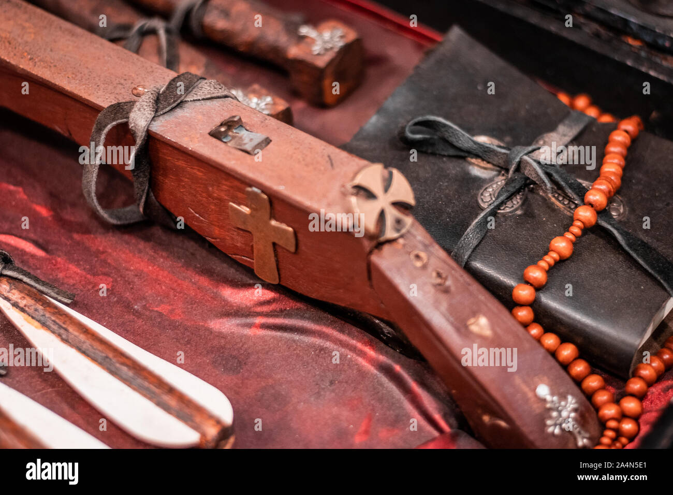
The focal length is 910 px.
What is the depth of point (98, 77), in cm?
36.3
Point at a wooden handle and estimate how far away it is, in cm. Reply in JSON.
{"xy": [470, 329], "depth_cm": 31.3}
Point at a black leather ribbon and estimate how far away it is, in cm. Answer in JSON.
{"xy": [140, 134], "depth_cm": 34.3}
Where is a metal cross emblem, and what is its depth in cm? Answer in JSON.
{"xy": [262, 232], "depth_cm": 34.1}
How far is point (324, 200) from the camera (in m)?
0.32
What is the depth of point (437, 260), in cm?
31.8
